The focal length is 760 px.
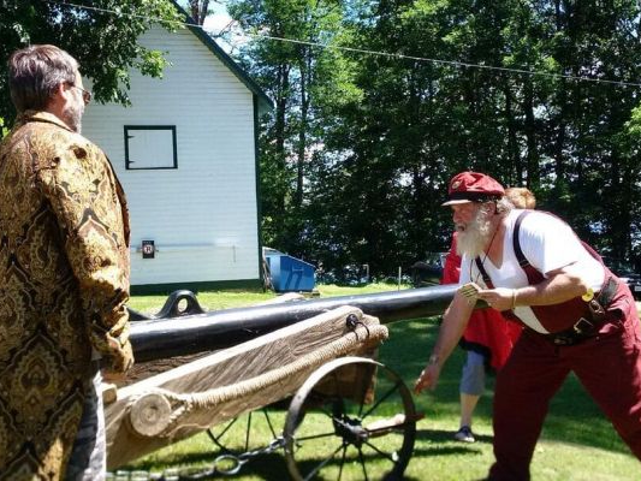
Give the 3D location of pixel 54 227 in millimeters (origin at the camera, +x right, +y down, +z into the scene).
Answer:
(-723, -34, 2038)

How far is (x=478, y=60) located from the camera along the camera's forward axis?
2850cm

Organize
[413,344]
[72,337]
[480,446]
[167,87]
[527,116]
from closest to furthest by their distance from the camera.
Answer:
[72,337]
[480,446]
[413,344]
[167,87]
[527,116]

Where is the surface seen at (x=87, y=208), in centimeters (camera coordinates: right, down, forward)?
(-62, -9, 201)

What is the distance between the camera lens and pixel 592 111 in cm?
2840

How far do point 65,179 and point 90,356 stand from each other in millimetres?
495

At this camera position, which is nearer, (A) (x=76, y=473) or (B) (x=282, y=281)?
(A) (x=76, y=473)

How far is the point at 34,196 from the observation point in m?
2.02

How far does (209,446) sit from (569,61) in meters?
26.5

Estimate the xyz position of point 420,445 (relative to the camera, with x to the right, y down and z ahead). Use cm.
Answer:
(66, 135, 507)

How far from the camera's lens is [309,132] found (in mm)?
36307

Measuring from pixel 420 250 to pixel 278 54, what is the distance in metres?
12.3

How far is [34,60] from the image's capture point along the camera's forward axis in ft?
7.14

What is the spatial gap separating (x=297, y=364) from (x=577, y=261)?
137cm

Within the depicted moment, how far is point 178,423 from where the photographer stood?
3189 mm

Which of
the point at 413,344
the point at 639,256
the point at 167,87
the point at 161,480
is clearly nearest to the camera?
the point at 161,480

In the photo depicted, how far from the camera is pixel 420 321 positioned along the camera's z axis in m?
13.6

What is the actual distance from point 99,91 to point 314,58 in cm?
2084

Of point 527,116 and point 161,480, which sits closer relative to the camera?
point 161,480

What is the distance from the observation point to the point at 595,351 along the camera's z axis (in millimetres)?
3403

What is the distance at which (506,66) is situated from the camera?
27496 mm

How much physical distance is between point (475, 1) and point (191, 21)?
41.1 feet

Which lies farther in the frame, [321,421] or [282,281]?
[282,281]
